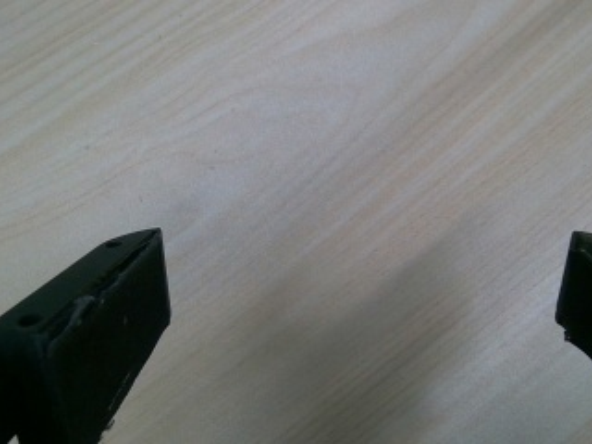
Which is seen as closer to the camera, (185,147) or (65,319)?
(65,319)

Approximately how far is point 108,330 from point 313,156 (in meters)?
0.086

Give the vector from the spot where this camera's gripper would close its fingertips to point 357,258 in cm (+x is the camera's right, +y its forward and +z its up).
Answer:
(0.2, 1.7, -0.4)

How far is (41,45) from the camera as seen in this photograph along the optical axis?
0.152m

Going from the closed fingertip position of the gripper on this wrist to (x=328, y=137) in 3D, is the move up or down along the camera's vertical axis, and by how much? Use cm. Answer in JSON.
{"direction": "up", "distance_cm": 3.6}

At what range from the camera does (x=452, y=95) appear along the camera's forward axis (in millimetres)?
136

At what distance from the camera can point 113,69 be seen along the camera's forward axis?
148 millimetres

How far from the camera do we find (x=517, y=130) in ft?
0.432

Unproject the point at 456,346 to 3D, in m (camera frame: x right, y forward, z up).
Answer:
(0.050, 0.122, -0.039)

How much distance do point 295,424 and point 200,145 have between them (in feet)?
0.313

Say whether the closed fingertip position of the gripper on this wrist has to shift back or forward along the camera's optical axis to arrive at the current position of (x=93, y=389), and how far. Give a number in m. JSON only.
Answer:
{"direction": "back", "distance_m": 0.045}

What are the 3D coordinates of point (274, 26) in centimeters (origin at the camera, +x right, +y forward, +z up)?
(-0.7, 14.6, 7.1)

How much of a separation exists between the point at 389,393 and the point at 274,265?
0.175 feet

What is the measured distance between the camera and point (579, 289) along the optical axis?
0.076m

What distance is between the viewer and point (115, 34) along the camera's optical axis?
0.151m

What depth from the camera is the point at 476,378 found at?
0.120 metres

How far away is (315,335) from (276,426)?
0.029 m

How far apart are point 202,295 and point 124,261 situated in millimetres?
57

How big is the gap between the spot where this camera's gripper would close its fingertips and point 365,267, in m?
0.018

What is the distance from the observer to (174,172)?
140mm

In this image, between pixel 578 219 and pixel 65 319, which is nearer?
pixel 65 319

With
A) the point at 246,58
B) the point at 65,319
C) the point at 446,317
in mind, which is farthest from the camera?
the point at 246,58

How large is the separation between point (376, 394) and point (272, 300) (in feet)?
0.142

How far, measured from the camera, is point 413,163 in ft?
0.436

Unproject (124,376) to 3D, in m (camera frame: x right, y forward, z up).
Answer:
(-0.032, 0.077, -0.029)

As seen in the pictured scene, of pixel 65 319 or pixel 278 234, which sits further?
pixel 278 234

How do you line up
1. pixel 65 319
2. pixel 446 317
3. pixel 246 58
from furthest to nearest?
pixel 246 58
pixel 446 317
pixel 65 319
